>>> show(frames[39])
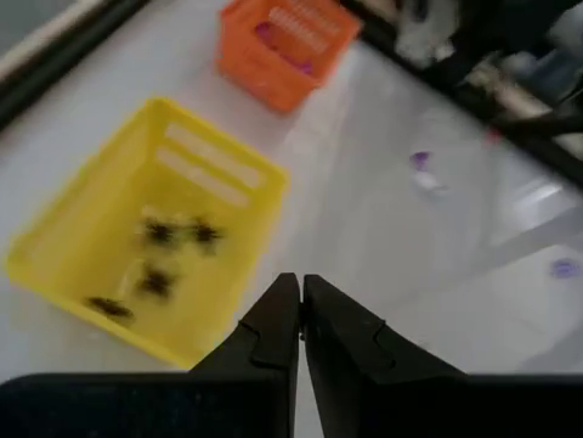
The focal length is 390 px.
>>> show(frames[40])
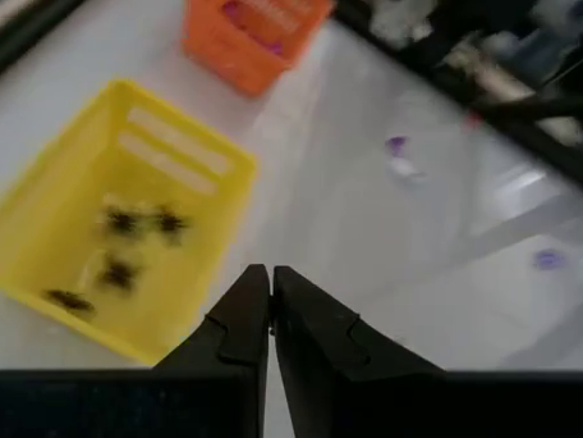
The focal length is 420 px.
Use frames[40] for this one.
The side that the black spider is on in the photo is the left.
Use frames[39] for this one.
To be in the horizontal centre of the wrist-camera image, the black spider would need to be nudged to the right.
